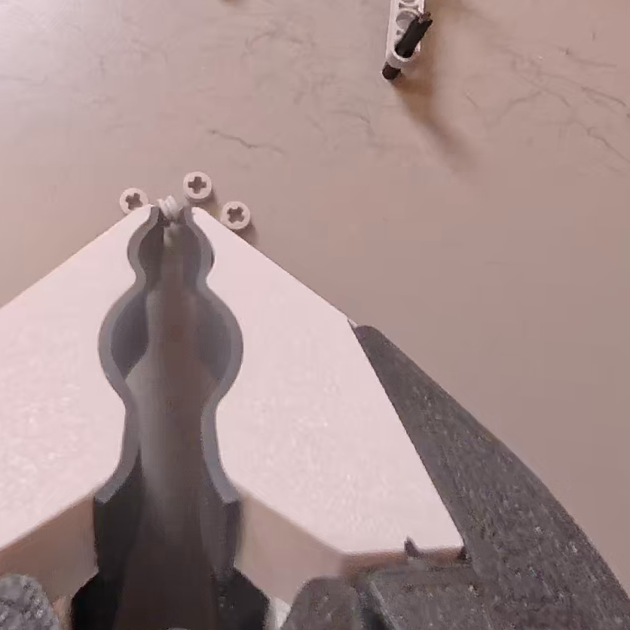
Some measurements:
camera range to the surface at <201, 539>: 14.4 cm.
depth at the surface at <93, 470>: 7.0 cm.
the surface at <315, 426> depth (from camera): 8.2 cm.
